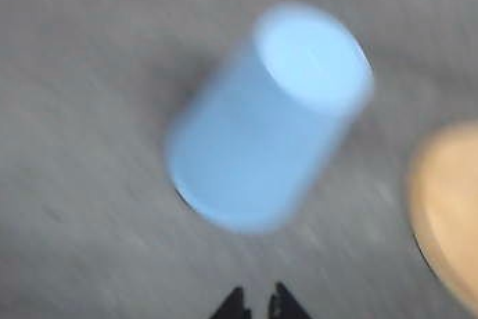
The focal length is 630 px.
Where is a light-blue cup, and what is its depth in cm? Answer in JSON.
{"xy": [263, 125], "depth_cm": 30.0}
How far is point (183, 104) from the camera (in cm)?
39.1
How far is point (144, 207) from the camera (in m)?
0.347
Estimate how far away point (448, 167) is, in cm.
43.0
